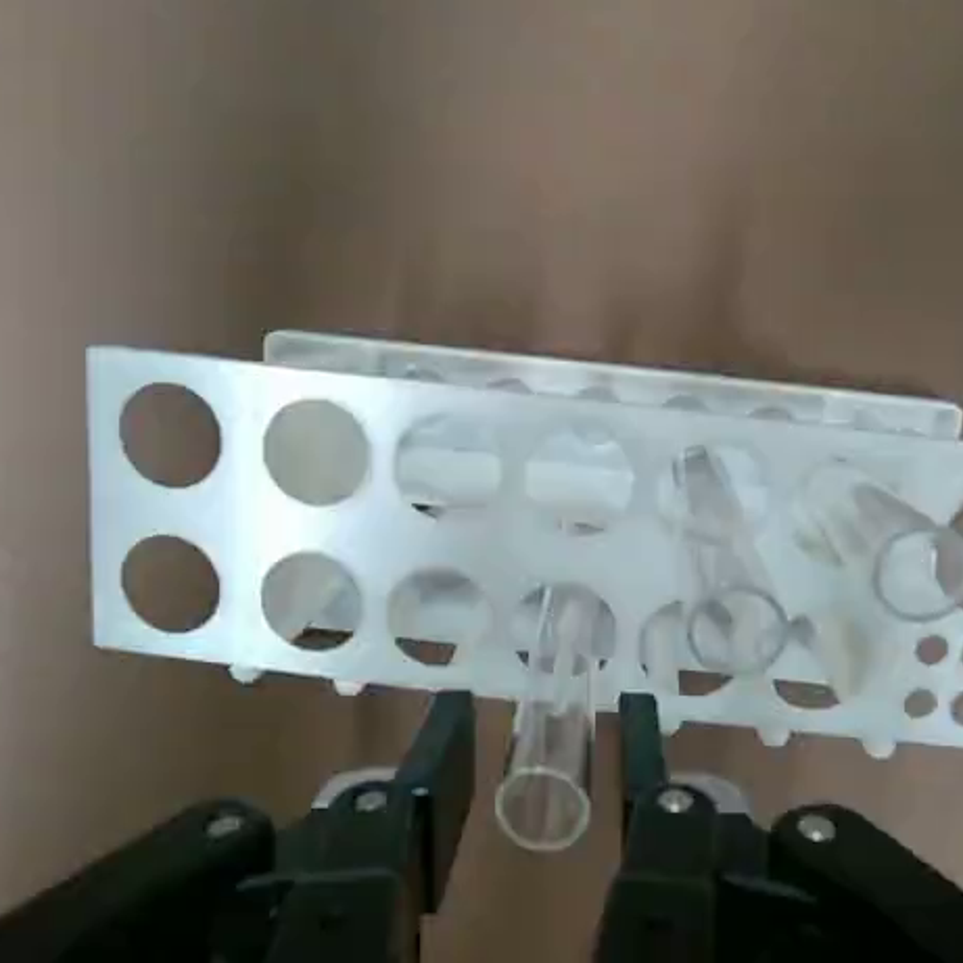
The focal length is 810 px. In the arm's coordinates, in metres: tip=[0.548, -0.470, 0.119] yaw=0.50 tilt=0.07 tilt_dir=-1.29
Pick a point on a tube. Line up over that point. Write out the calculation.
Tube: pixel (554, 738)
Going straight down, the gripper lands at: (547, 735)
Error right in the picture ≈ 0.003 m
Error up in the picture ≈ 0.008 m
Picture right, in the arm's axes = (cos(yaw), sin(yaw)) = (cos(0.50), sin(0.50)) = (0.878, 0.479)
Picture up, in the arm's axes = (-sin(yaw), cos(yaw)) = (-0.479, 0.878)
Move = error right × picture right + error up × picture up = 0.003 × (0.878, 0.479) + 0.008 × (-0.479, 0.878) = (-0.001, 0.008) m
Goal = tip + move = (0.548, -0.470) + (-0.001, 0.008) = (0.547, -0.462) m
Distance to move = √((-0.001)² + 0.008²) = 0.008 m
Lined up before the move (within 0.02 m)? 0.008 < 0.02, so yes
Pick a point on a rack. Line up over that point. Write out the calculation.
Rack: pixel (608, 548)
Going straight down, the gripper lands at: (547, 735)
Error right in the picture ≈ 0.011 m
Error up in the picture ≈ 0.031 m
Picture right, in the arm's axes = (cos(yaw), sin(yaw)) = (cos(0.50), sin(0.50)) = (0.878, 0.479)
Picture up, in the arm's axes = (-sin(yaw), cos(yaw)) = (-0.479, 0.878)
Move = error right × picture right + error up × picture up = 0.011 × (0.878, 0.479) + 0.031 × (-0.479, 0.878) = (-0.005, 0.032) m
Goal = tip + move = (0.548, -0.470) + (-0.005, 0.032) = (0.543, -0.438) m
Distance to move = √((-0.005)² + 0.032²) = 0.032 m
Lined up before the move (within 0.02 m)? 0.032 ≥ 0.02, so no
